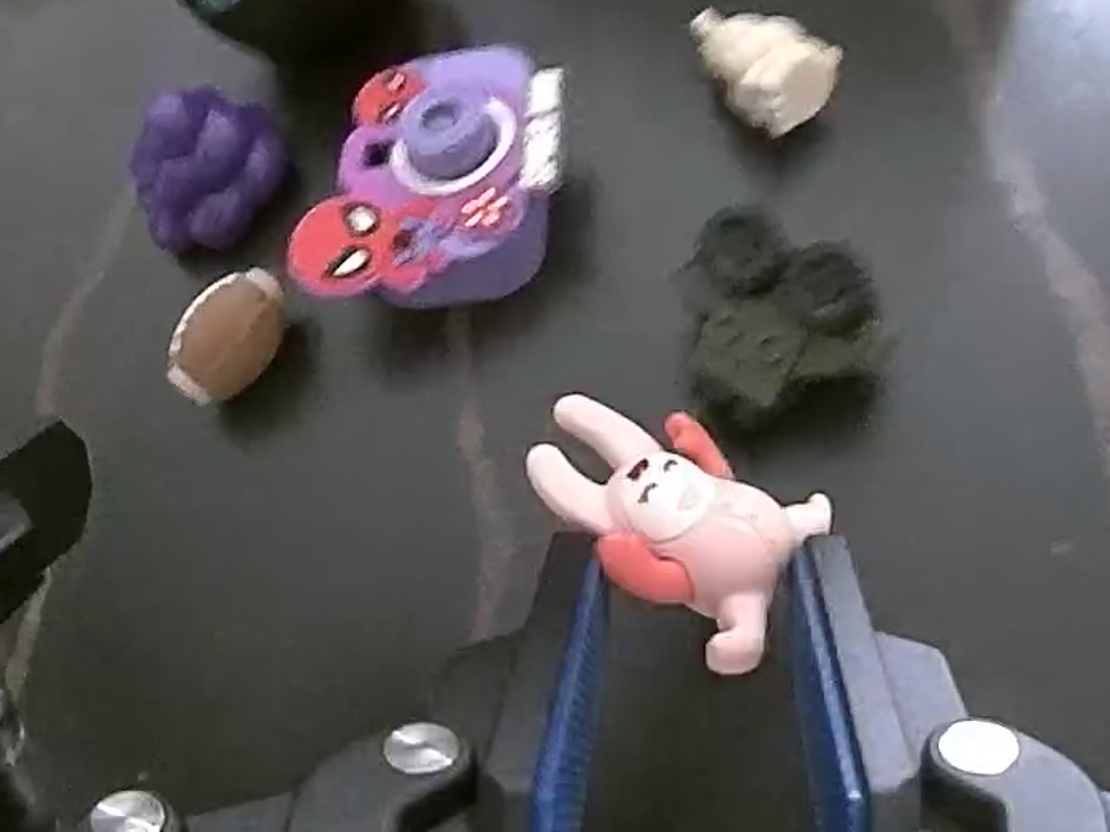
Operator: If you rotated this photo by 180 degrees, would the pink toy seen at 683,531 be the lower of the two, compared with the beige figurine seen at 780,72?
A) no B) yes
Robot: A) no
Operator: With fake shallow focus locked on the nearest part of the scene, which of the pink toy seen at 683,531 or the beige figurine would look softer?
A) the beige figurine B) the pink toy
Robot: A) the beige figurine
